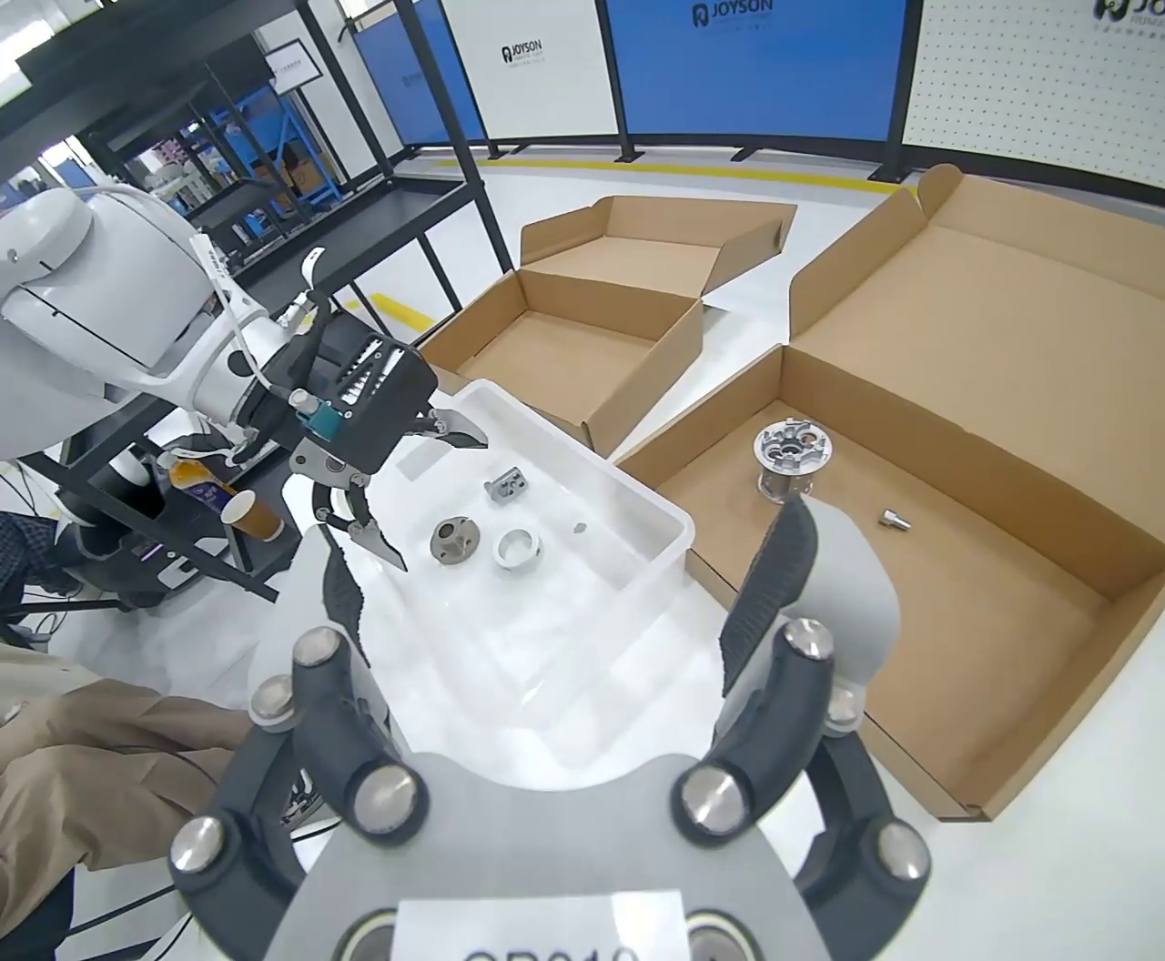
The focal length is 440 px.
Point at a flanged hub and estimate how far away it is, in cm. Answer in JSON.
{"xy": [450, 539], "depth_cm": 44.9}
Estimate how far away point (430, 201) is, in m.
0.728
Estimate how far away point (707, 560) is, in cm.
35.1
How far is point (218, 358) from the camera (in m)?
0.247
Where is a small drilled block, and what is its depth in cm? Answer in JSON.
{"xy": [505, 483], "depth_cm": 47.4}
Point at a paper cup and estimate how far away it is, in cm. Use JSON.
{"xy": [246, 512], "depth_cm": 83.0}
